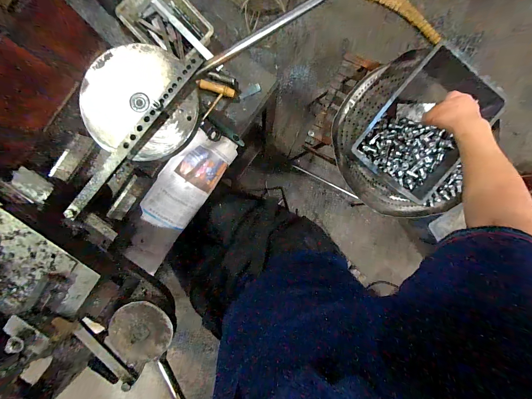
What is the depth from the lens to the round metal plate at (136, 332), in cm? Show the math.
Edge pixels: (107, 332), (174, 332)
Real size across the view ≈ 10.5 cm
Size in pixels = 174 - 107 = 67 px
Focal length ≈ 230 px
Depth = focal length · real size / size in pixels = 230 · 10.5 / 67 = 36.0 cm
